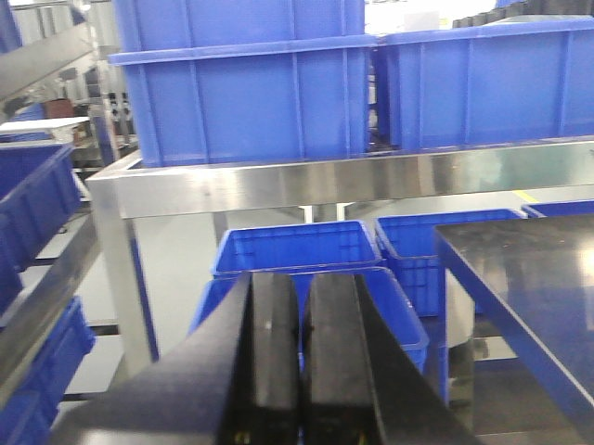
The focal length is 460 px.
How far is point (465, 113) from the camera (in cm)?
64.8
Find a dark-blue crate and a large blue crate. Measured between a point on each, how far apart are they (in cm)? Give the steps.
Dark-blue crate: at (322, 246), depth ≈ 143.0 cm
Large blue crate: at (405, 238), depth ≈ 142.2 cm
Gap across the image ≈ 25.7 cm
Depth gap = 143.0 − 142.2 = 0.8 cm
Straight-line distance = √(gap across the image² + depth gap²) = √(25.7² + 0.8²) = 25.7 cm
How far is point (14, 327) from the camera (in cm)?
81.8
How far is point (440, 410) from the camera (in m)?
0.068
